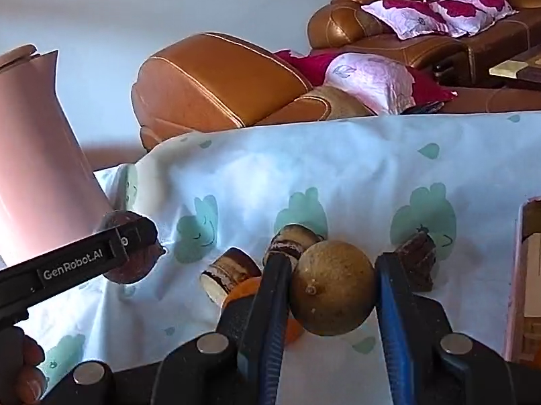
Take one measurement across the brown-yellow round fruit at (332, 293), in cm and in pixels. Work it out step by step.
Actual size: about 2.7 cm
Endpoints: (322, 335), (345, 242)
Apparent size = sqrt((345 - 322)^2 + (335 - 242)^2) = 96 px
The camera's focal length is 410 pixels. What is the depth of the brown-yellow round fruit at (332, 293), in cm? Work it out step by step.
Depth = focal length * actual size / apparent size = 410 * 2.7 / 96 = 11.5 cm
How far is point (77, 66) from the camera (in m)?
1.929
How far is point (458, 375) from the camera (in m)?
0.072
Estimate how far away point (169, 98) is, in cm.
141.4
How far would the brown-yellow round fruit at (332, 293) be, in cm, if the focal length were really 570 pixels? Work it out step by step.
Depth = focal length * actual size / apparent size = 570 * 2.7 / 96 = 16.0 cm
